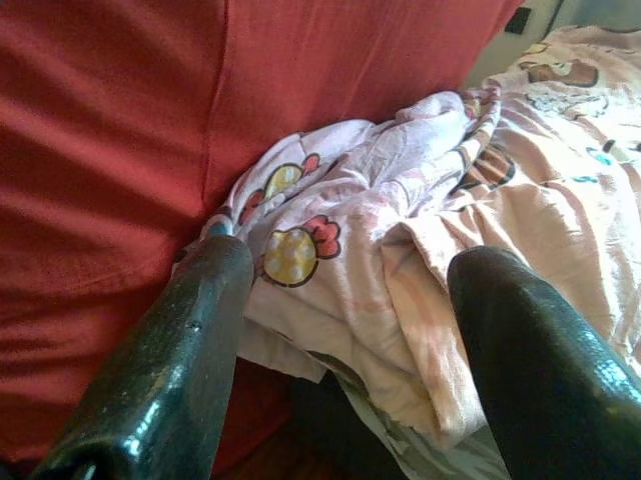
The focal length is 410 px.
<question>Say the depth of the point at (199, 259).</question>
<answer>3.4 in</answer>
<question>Looking at this photo, is the point at (196, 66) or the point at (402, 23) farther from where the picture was taken?</question>
<answer>the point at (402, 23)</answer>
<question>Where along the depth axis is the red pillow located at (111, 150), counting from the camera?</question>
<answer>11.6 in</answer>
<question>Which object lies further away from the lens, the point at (330, 198) or the point at (262, 55)?</question>
<answer>the point at (330, 198)</answer>
